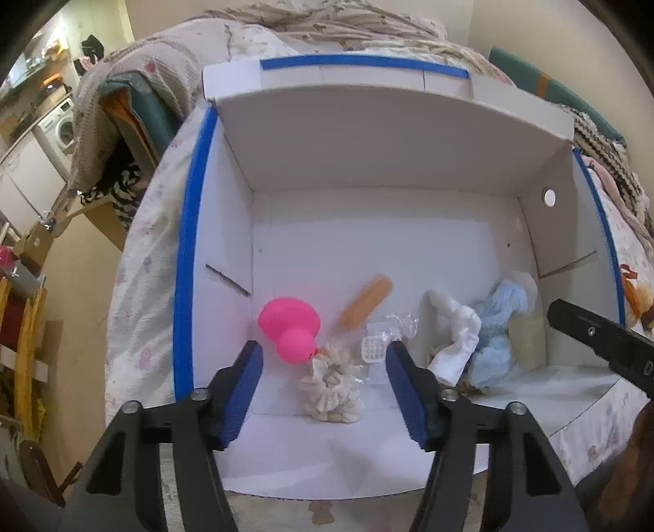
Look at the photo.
sensor-to-pixel (168, 121) distance: 34.8 cm.
pixel (207, 367) observed depth: 11.7 cm.
spatial distance pixel (196, 204) to pixel (170, 259): 16.6 cm.
pixel (164, 257) depth from viewpoint: 24.3 cm.
sensor-to-pixel (415, 99) distance: 13.5 cm.
measured depth of pixel (296, 245): 23.0 cm.
pixel (196, 204) observed depth: 11.7 cm.
